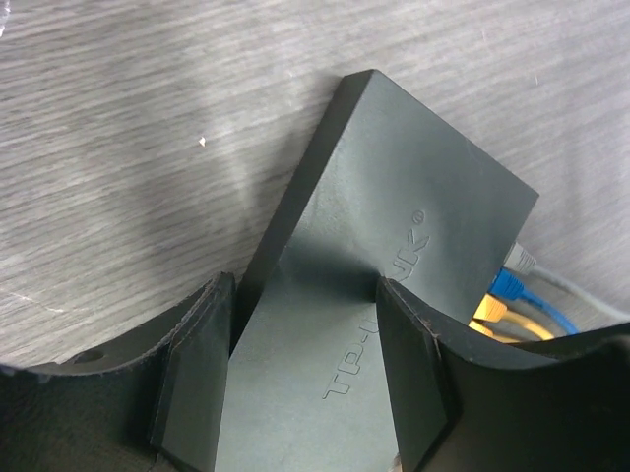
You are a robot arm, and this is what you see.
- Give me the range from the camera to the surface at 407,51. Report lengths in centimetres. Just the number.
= 15.6
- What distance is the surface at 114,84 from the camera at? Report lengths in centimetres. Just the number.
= 12.2
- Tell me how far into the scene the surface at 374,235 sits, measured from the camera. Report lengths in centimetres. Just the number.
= 14.4
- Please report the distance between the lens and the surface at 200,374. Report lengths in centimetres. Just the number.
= 10.0
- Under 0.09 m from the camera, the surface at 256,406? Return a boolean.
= false
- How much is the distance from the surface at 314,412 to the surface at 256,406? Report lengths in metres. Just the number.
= 0.025
